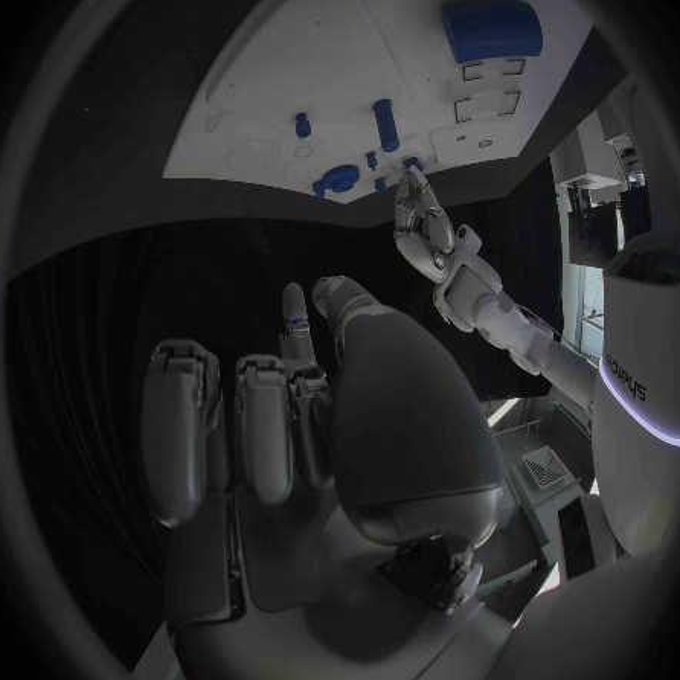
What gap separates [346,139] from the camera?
203mm

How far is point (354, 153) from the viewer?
23.8cm

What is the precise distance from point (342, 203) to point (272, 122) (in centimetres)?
33.5

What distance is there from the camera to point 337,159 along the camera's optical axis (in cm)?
24.7

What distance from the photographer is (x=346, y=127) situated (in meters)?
0.162

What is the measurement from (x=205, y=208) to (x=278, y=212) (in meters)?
0.171

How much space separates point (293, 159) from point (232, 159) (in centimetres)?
7.8

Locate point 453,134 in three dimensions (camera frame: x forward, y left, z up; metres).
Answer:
(0.191, -0.148, 0.215)

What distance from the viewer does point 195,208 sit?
24.7cm

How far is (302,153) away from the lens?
211mm

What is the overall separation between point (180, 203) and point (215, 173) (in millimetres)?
84

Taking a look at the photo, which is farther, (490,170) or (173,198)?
(490,170)

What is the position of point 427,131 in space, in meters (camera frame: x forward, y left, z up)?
(0.198, -0.113, 0.216)

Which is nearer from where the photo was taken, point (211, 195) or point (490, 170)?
point (211, 195)

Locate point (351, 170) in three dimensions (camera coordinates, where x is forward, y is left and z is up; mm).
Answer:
(271, -18, 208)

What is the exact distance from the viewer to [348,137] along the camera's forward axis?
20.0 centimetres

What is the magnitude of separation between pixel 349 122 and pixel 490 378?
1.472 m

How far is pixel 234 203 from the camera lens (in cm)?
28.5

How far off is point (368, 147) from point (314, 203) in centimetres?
21.1

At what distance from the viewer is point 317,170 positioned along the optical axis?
0.263 metres
